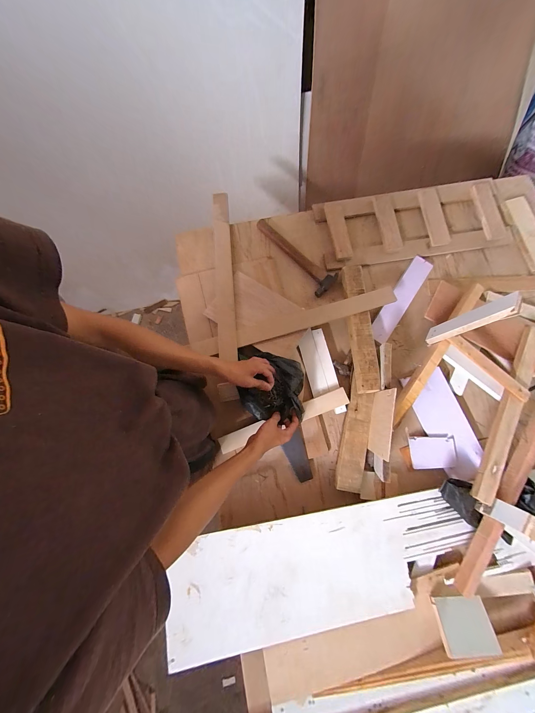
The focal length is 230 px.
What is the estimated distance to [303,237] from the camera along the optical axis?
765 millimetres

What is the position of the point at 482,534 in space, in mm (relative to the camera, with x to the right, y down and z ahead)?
(508, 421, 546)

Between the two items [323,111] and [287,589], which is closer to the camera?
[287,589]

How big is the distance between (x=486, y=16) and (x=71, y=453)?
6.437 feet

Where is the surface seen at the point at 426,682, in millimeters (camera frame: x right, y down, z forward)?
(360, 737, 522)

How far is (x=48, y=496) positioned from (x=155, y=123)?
4.879 ft

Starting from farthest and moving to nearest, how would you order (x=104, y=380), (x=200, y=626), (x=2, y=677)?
(x=200, y=626) → (x=104, y=380) → (x=2, y=677)

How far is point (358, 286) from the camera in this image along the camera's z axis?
0.681 meters

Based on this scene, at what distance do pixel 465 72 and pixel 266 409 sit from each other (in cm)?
170.1

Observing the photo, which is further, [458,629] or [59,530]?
[458,629]

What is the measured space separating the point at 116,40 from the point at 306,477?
154.7cm

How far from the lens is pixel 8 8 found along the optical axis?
0.691m

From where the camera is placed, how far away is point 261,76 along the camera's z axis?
35.23 inches

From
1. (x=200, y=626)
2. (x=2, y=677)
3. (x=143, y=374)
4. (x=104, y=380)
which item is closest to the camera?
(x=2, y=677)

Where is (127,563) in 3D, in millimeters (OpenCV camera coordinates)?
(-136, 201, 224)

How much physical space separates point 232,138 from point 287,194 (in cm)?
36.2

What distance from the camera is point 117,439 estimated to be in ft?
0.975

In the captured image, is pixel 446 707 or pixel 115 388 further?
pixel 446 707

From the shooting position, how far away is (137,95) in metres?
0.943

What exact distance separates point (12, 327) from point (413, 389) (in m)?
0.679

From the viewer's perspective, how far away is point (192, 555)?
0.505 metres

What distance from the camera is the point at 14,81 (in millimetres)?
839

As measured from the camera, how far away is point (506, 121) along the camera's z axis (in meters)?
1.087
